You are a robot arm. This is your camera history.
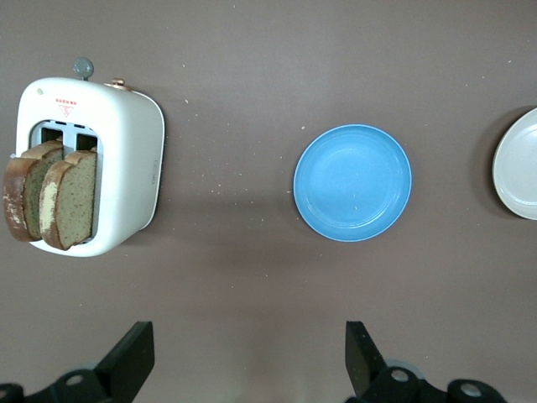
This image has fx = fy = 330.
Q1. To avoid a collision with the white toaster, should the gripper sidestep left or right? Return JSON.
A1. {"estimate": "right"}

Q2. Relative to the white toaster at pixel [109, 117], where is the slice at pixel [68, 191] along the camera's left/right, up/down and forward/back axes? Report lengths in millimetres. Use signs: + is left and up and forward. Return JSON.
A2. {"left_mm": 28, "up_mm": -89, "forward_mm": -33}

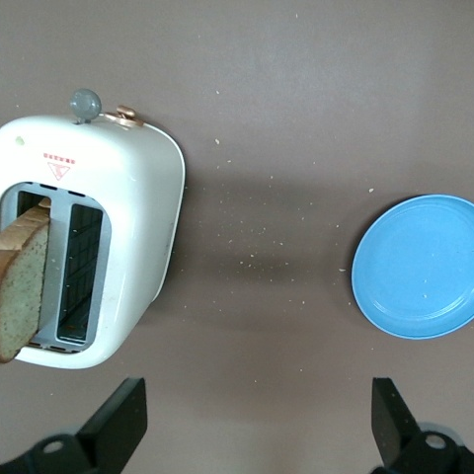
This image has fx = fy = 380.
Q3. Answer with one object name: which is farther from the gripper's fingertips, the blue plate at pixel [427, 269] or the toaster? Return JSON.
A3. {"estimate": "blue plate"}

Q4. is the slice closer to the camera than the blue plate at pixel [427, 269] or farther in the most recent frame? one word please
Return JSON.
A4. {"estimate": "closer"}

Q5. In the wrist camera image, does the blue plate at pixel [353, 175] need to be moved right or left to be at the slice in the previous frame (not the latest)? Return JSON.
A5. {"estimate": "left"}

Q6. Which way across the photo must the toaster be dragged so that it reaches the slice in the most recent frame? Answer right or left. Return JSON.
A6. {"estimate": "left"}

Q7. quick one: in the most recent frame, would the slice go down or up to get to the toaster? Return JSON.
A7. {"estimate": "up"}

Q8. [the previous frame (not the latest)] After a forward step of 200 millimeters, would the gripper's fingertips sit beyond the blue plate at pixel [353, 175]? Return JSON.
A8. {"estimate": false}

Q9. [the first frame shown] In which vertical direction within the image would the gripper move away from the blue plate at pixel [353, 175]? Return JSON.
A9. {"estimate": "down"}

